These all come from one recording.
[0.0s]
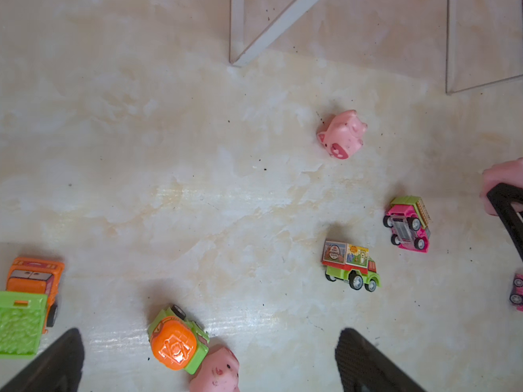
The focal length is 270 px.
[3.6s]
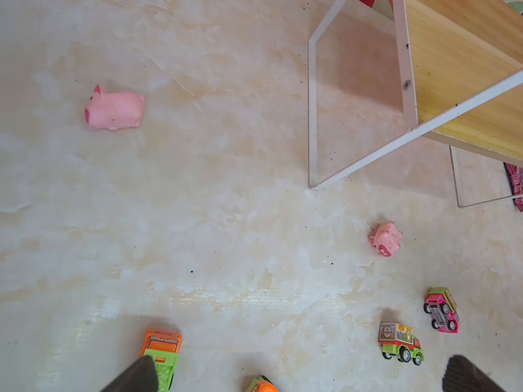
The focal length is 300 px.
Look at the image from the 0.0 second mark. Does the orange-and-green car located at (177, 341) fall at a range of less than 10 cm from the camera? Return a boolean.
False
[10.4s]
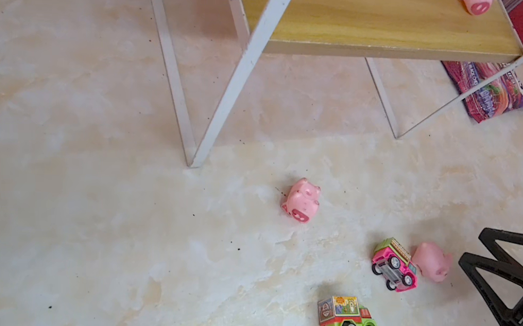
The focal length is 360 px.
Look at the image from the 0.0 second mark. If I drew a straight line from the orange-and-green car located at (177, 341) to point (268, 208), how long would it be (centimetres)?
That's roughly 12.6 cm.
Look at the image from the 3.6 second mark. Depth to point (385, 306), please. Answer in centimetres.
It's roughly 35.4 cm from the lens.
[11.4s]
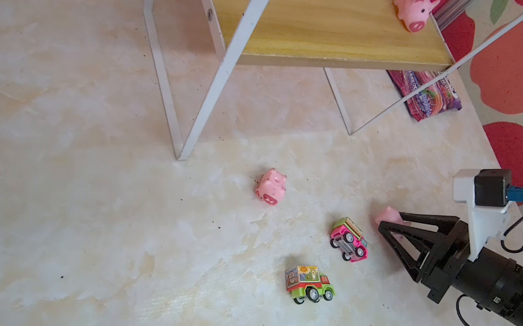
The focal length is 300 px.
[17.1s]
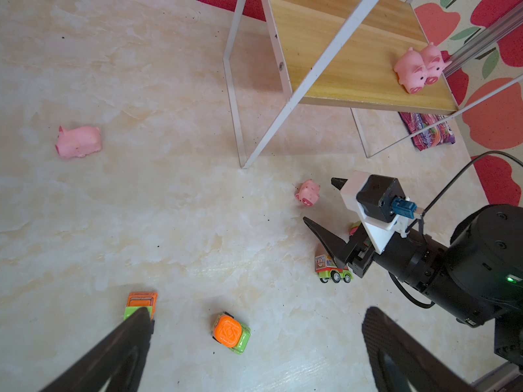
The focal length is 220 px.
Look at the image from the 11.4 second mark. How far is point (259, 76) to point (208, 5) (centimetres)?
About 22.5 cm, straight-line.
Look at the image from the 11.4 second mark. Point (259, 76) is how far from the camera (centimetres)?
It's roughly 45.7 cm from the lens.
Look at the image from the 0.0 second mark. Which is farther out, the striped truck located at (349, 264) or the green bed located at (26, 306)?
That would be the striped truck.
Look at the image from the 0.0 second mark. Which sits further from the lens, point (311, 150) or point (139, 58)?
It's point (311, 150).
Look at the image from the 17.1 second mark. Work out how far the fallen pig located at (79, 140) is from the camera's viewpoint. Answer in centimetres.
Around 25.3 cm.
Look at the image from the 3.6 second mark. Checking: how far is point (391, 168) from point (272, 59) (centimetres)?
Close to 21.7 cm.
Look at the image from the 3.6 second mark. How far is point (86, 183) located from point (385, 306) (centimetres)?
About 34.4 cm.
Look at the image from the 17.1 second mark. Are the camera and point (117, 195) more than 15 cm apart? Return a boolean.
True
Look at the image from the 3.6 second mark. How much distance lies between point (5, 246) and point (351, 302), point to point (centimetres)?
About 32.0 cm, straight-line.
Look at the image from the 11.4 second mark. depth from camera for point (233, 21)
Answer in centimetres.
Depth: 23.4 cm.
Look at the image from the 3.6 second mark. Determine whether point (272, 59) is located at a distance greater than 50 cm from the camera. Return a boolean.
False
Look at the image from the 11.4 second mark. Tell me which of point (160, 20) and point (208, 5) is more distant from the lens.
Probably point (160, 20).
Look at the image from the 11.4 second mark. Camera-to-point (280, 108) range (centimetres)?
I'd estimate 45.0 cm.
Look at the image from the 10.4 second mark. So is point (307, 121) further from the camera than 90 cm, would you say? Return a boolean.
False
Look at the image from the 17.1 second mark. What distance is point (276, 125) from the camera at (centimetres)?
25.1 cm.
